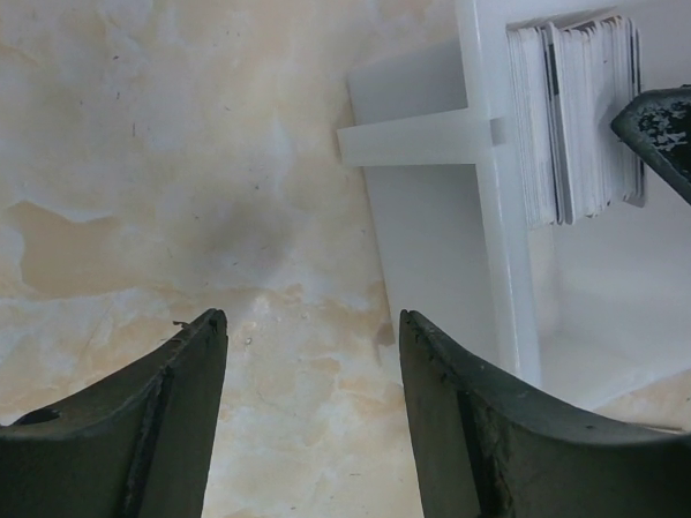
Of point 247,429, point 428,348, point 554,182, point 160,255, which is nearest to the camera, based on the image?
point 428,348

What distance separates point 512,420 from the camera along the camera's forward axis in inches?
3.07

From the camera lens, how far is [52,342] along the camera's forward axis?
151 mm

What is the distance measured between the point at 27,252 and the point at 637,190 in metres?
0.190

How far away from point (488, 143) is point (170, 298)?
0.370ft

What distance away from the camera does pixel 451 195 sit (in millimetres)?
153

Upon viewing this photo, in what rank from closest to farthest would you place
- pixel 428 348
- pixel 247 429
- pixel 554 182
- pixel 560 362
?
pixel 428 348 < pixel 554 182 < pixel 247 429 < pixel 560 362

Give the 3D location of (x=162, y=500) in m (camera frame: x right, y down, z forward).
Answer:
(-0.033, 0.043, 0.086)

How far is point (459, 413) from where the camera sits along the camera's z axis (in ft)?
0.294

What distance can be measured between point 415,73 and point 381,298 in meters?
0.095

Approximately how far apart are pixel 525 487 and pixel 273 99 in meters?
0.150

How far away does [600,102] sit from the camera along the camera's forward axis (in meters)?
0.147

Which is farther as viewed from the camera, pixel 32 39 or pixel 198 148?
pixel 198 148

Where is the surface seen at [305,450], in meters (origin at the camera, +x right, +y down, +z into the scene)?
(-0.017, 0.079, 0.205)

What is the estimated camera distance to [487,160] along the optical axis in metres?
0.126

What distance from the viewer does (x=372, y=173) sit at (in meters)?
0.193

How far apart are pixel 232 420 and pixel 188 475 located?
8.4cm

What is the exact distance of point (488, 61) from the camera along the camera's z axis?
12.1cm

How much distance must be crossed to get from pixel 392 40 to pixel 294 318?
115mm

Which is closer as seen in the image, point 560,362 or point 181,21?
point 181,21

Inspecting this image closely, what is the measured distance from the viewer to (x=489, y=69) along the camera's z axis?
0.397 feet

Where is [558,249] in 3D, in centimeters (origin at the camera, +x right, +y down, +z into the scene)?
(10.5, -0.5, 25.4)

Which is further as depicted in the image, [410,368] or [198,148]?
[198,148]
